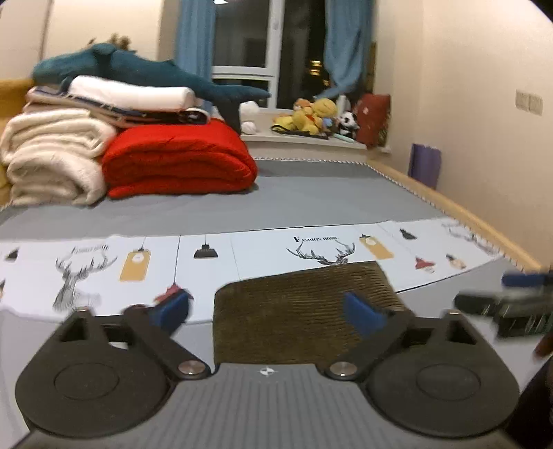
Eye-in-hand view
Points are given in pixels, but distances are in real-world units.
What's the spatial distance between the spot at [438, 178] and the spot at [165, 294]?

I get 162.2 cm.

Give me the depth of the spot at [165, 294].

Its depth is about 45.5 cm.

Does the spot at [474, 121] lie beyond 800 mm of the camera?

Yep.

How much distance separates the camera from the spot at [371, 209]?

90.2 cm from the camera.

